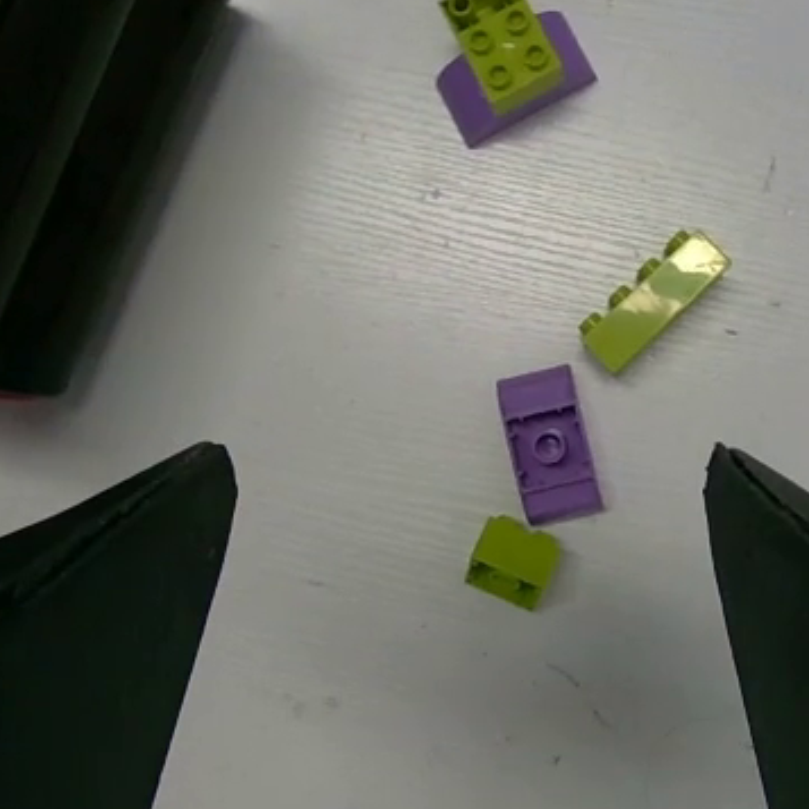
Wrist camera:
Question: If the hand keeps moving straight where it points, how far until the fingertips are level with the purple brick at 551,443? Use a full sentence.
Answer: Only counting the approach direction, the purple brick at 551,443 is forward of the fingertip plane by 124 mm.

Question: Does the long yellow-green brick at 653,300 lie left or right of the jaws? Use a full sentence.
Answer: To grasp the long yellow-green brick at 653,300, the jaws have to slide right.

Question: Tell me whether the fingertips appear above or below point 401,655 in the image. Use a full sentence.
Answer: The fingertips appear above point 401,655 in the image.

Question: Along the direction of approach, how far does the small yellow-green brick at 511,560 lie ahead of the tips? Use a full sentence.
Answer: Along the tool axis, the small yellow-green brick at 511,560 sits beyond the tool tip by 80 mm.

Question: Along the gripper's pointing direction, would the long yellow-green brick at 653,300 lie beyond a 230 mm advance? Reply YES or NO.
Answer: NO

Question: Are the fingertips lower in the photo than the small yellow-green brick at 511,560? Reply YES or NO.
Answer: NO.

